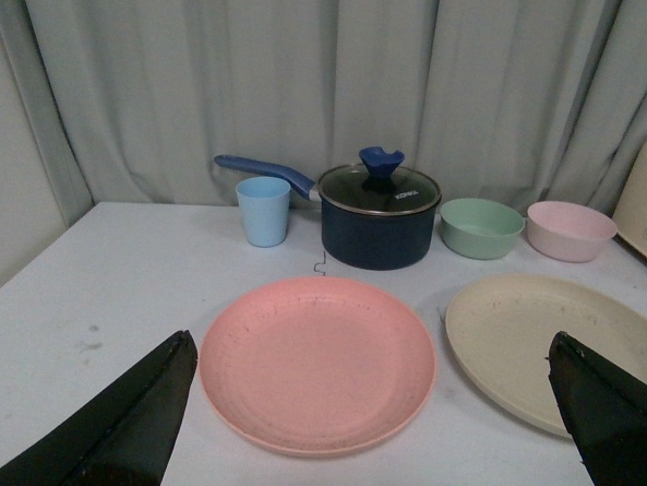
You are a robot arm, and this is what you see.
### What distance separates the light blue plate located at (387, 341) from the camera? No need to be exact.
no light blue plate in view

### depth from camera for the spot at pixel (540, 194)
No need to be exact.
about 70cm

